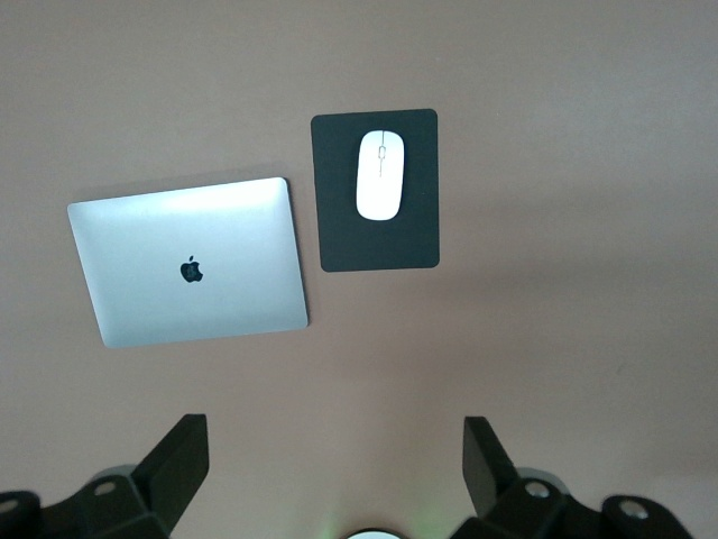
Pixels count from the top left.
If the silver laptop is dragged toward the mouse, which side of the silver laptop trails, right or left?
left
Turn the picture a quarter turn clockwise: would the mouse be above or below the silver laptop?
below
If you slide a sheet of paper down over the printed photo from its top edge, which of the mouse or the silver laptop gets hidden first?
the mouse
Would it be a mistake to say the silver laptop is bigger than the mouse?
no
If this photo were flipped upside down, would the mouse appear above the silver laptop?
no
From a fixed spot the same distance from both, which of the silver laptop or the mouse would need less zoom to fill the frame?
the silver laptop
